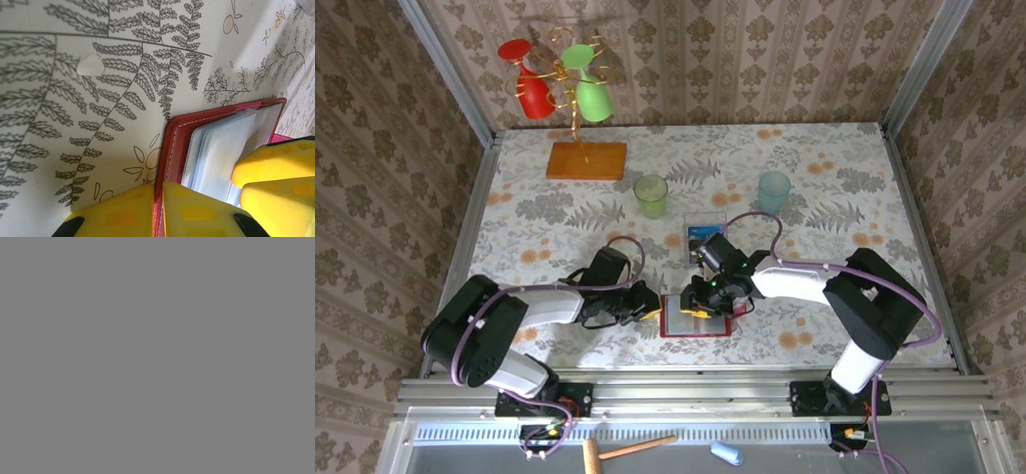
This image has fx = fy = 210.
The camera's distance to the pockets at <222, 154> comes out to 11.9 centimetres.
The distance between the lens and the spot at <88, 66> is 5.2 centimetres.
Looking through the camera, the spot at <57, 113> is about 5.1 centimetres away.
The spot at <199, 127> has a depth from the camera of 10.1 centimetres.
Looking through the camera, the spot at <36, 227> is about 5.8 centimetres away.
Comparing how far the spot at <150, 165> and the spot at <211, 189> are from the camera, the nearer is the spot at <150, 165>.
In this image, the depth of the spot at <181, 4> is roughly 6.7 centimetres.
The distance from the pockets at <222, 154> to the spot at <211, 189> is 2.5 centimetres.
